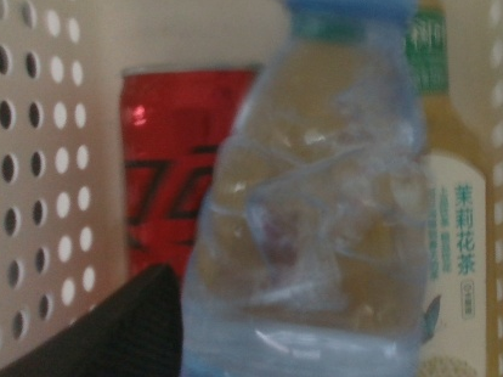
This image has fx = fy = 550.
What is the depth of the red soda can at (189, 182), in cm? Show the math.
Physical size ≈ 6.2 cm
Edges: (186, 71), (192, 245)
Size in the image = √((192 − 186)² + (245 − 71)²) = 174 px
Distance from the camera = focal length × physical size ÷ size in the image = 550 × 6.2 ÷ 174 = 19.6 cm
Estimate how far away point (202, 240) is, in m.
0.187
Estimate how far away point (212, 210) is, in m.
0.187
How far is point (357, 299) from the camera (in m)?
0.178
